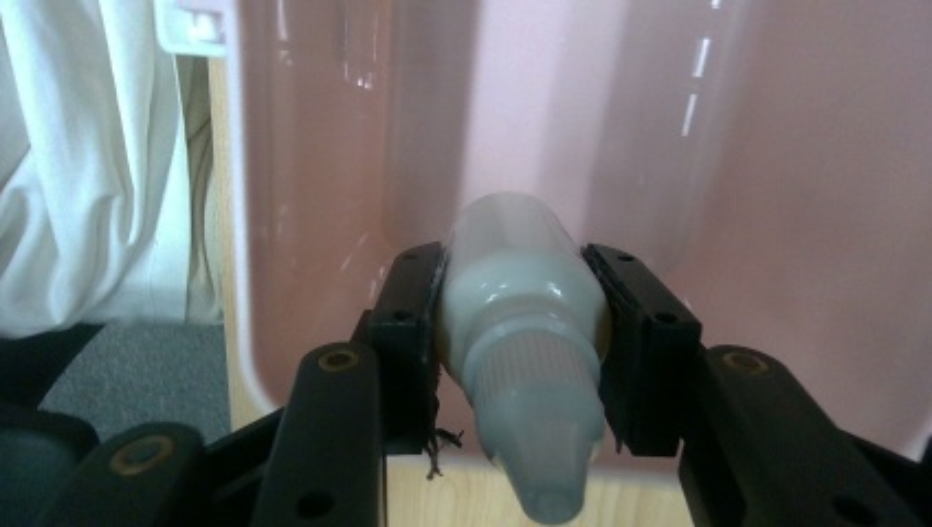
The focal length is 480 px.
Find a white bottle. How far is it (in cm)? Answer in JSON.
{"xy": [526, 330], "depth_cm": 7.4}
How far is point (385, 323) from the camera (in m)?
0.07
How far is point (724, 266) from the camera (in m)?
0.21
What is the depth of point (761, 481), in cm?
5.2
